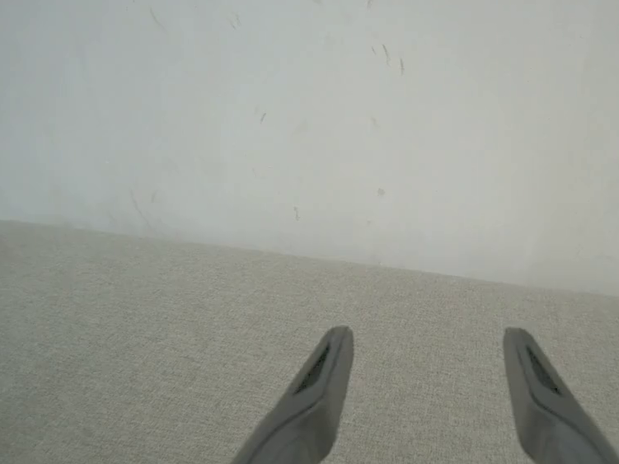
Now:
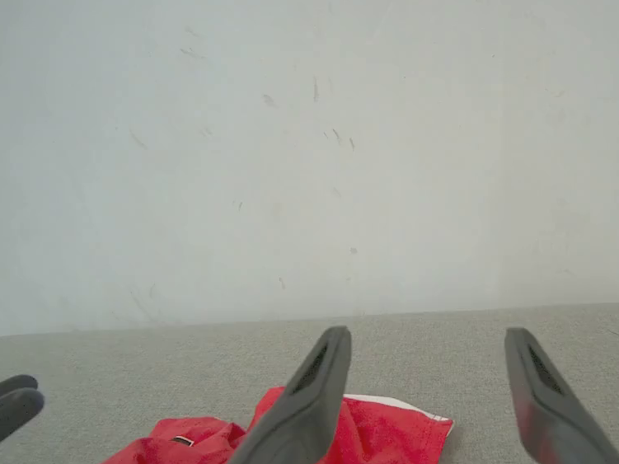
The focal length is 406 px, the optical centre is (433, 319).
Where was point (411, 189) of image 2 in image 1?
[460, 133]
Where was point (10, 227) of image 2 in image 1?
[5, 98]
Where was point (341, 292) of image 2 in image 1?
[360, 234]
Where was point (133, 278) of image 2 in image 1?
[134, 179]
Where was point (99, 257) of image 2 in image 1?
[99, 148]
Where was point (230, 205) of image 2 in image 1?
[252, 114]
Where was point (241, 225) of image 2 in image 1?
[262, 139]
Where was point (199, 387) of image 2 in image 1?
[192, 320]
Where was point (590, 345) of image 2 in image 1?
out of view
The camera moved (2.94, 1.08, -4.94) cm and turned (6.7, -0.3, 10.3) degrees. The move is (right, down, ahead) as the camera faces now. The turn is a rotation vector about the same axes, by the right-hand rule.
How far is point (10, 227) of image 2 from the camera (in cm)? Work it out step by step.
Match in image 1: (5, 98)
Lens distortion: too large to triangulate
Depth by eye ≈ 62.8 cm
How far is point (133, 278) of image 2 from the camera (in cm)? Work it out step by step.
Match in image 1: (134, 179)
Lens distortion: small
Corrected for the turn = (134, 179) rotated by (-6.7, 0.3, -10.3) degrees = (129, 284)
Parallax in y = 284 - 278 = 6 px, too small to triangulate
Depth by eye ≈ 66.1 cm
